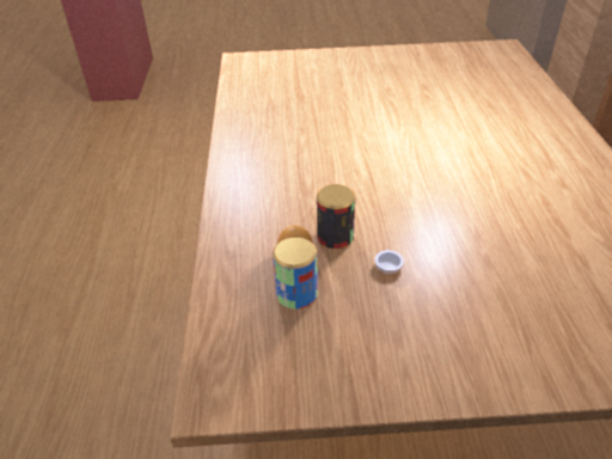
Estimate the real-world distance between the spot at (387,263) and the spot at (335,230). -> Roughly 0.118 m
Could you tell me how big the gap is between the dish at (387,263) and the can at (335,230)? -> Roughly 0.065 m
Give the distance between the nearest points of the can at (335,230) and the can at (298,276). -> Roughly 0.096 m
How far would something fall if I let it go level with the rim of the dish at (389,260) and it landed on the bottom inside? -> Roughly 0.013 m
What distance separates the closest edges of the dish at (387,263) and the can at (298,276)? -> Roughly 0.123 m
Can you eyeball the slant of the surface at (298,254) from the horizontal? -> Roughly 0°
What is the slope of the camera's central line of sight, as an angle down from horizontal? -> Roughly 41°
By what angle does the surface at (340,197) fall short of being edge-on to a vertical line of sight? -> Roughly 90°
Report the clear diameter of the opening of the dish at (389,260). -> Roughly 0.044 m
